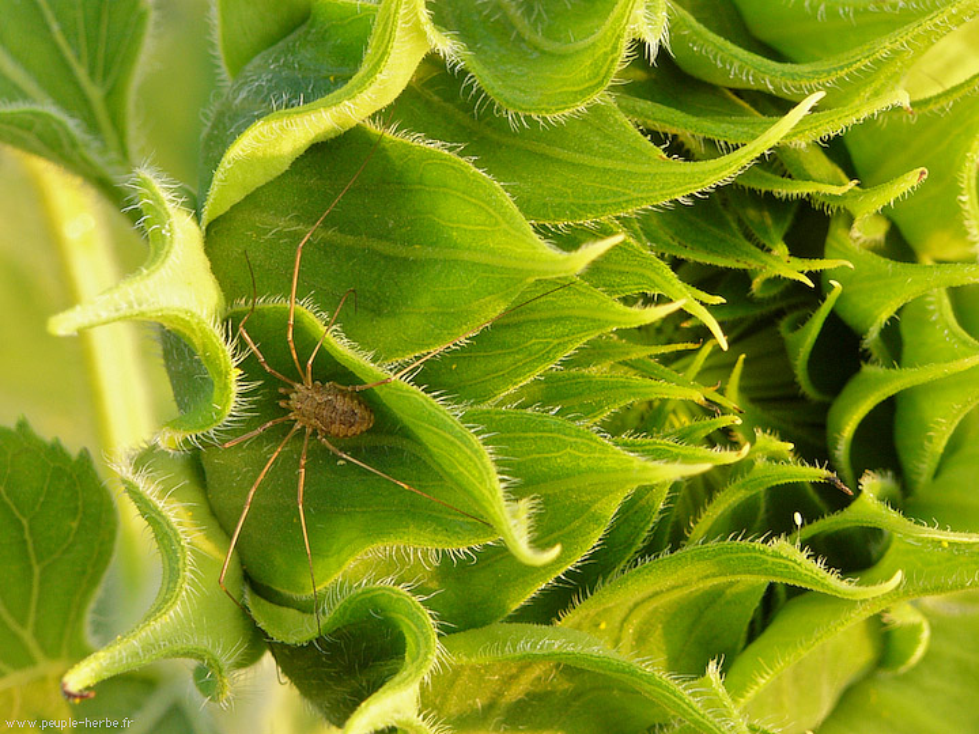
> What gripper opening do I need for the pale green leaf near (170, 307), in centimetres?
Approx. 1.1 cm
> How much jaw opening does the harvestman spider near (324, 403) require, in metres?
Approx. 0.022 m
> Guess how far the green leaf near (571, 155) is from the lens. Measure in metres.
Approx. 0.113 m
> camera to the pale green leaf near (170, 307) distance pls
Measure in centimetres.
Approx. 9.9 cm
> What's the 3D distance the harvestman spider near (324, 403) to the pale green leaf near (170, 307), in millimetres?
Approx. 12 mm
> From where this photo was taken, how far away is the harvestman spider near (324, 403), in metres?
Approx. 0.103 m
